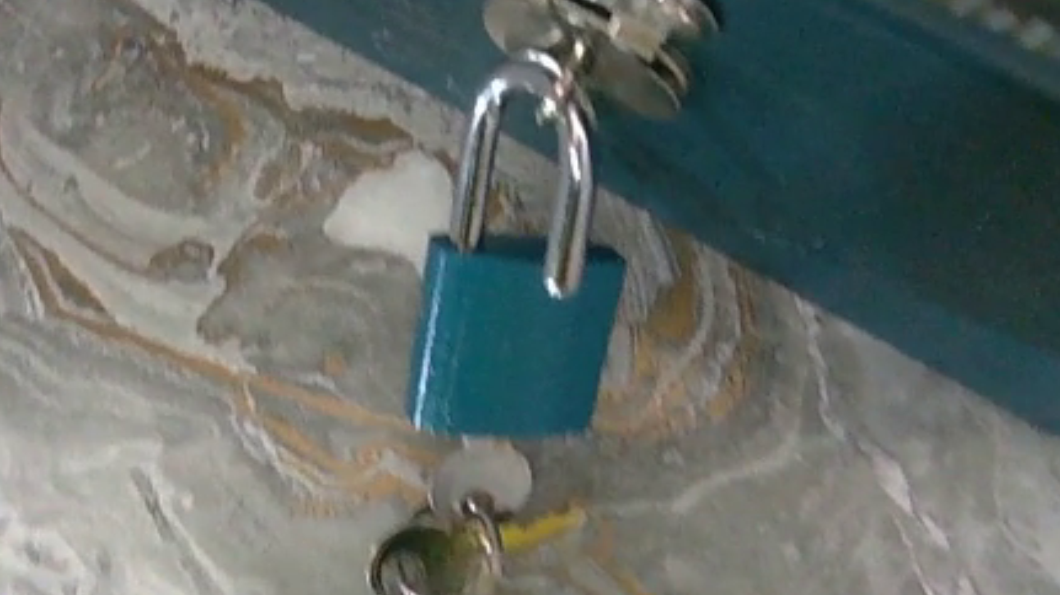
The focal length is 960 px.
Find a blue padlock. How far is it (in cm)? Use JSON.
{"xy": [515, 308], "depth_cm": 11.5}
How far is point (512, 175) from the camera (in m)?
0.142
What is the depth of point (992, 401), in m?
0.129
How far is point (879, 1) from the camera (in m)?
0.065
